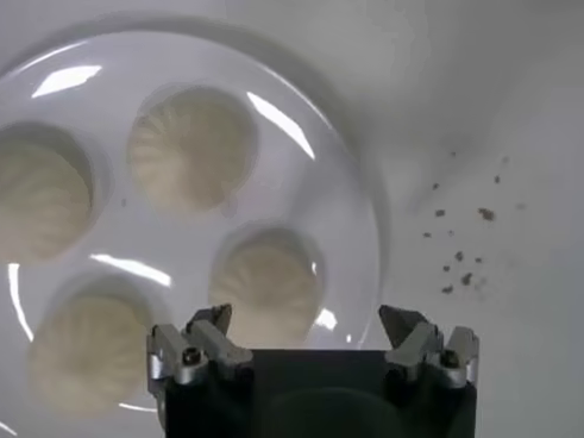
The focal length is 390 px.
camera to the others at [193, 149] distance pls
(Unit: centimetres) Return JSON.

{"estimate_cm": 27.1}

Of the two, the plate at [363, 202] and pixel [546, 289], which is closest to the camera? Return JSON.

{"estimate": "plate at [363, 202]"}

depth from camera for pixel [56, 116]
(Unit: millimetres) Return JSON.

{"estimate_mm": 265}

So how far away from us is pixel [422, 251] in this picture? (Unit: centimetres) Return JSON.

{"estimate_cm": 32.3}

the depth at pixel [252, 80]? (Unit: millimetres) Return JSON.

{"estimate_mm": 271}

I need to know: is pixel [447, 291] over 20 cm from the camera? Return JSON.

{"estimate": true}

